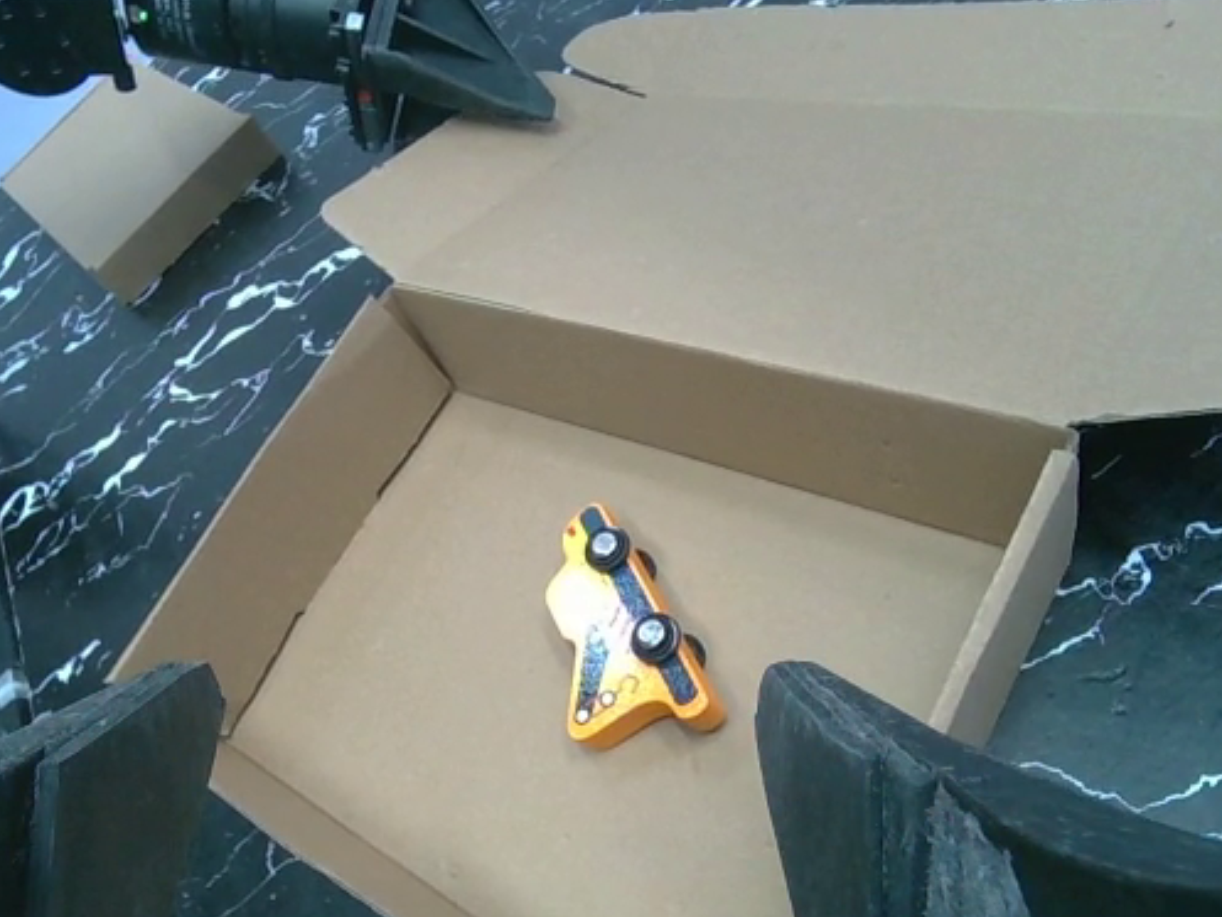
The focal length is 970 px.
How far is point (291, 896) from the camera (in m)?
0.344
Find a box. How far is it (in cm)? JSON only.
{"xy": [141, 170], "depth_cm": 59.5}
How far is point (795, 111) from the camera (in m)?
0.412
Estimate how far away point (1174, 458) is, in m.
0.286
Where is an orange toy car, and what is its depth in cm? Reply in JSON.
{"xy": [638, 665], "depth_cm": 30.5}
